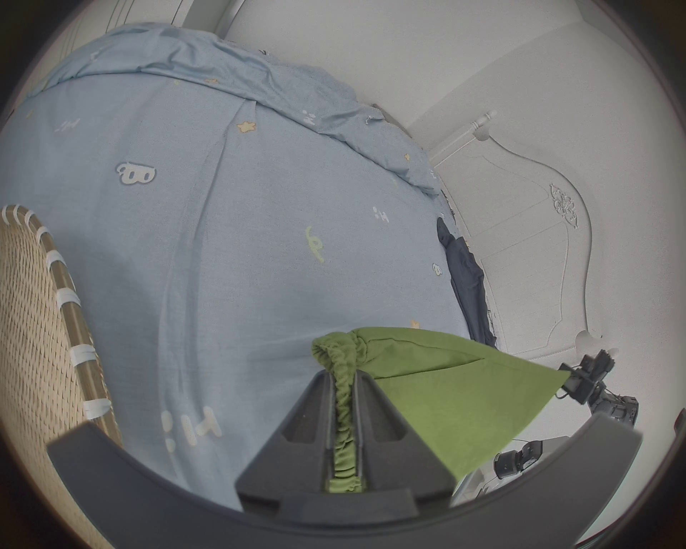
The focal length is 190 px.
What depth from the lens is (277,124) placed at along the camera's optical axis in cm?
28.6

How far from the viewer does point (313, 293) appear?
211 millimetres

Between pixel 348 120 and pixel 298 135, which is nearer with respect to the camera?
pixel 298 135

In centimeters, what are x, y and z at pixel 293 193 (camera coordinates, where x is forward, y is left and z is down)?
(24.7, 7.1, -11.7)

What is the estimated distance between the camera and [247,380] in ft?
0.443

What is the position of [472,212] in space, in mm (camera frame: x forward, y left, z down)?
(858, -711, -345)

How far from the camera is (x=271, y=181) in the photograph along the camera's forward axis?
230 millimetres

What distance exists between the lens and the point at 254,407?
5.07 inches

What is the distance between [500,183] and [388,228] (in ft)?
2.911

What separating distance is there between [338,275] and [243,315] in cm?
12.8

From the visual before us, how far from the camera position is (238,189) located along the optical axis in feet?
0.636

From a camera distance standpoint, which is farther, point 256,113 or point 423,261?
point 423,261

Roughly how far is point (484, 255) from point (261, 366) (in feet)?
3.444

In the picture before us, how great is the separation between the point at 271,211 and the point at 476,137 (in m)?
1.303

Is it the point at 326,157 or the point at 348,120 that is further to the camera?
the point at 348,120

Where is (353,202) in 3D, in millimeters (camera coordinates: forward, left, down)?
(333, -19, -136)

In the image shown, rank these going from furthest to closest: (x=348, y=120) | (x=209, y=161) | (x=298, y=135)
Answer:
1. (x=348, y=120)
2. (x=298, y=135)
3. (x=209, y=161)

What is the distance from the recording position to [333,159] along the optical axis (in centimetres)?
35.2

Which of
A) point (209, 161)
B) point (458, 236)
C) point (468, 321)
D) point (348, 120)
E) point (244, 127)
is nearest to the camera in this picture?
point (209, 161)

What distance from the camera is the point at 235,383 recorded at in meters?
0.128

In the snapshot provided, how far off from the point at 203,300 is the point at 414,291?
0.343 meters

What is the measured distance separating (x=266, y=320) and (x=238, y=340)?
0.033 m

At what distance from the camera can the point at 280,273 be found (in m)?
0.194
